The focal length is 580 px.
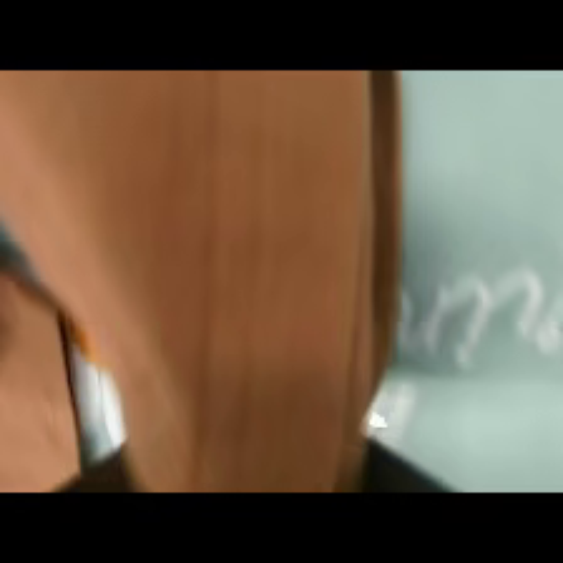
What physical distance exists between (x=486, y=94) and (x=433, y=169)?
0.064 feet

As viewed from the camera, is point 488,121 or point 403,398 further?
point 403,398

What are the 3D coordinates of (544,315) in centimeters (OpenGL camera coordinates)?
(7.2, -0.1, -13.8)

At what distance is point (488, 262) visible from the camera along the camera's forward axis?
0.455ft

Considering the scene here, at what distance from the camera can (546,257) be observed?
131 millimetres

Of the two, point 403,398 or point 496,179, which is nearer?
point 496,179

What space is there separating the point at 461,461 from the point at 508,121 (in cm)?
9.7

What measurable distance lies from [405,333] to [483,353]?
21mm

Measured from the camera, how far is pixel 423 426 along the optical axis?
0.565 ft

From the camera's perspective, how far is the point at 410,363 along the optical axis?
16.4cm

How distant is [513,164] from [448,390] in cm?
6.5

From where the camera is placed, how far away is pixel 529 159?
12.3 centimetres

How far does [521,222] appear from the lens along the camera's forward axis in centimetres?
13.0

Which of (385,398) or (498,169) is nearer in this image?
(498,169)

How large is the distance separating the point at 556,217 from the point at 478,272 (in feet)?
0.071

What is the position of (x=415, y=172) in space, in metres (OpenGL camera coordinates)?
(0.041, 0.034, -0.139)

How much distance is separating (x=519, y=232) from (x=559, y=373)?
38 mm

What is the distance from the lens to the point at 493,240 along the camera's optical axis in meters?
0.135

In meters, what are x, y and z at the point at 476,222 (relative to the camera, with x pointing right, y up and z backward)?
(0.054, 0.021, -0.136)

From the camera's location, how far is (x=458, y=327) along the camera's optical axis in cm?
15.1

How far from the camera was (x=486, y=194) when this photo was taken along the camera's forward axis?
0.131 m
